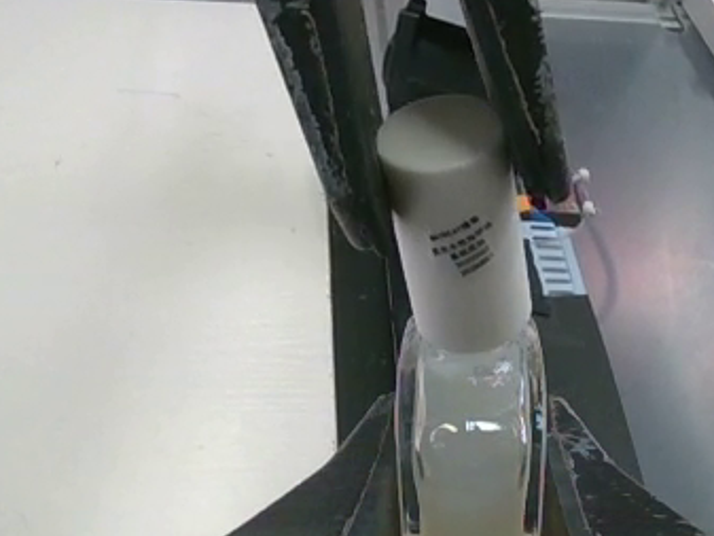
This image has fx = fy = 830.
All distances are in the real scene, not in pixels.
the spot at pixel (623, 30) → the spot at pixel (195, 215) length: 44.9 cm
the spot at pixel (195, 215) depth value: 57.5 cm
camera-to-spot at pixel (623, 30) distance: 77.1 cm
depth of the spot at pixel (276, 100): 66.5 cm
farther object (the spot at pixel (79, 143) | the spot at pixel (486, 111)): The spot at pixel (79, 143)
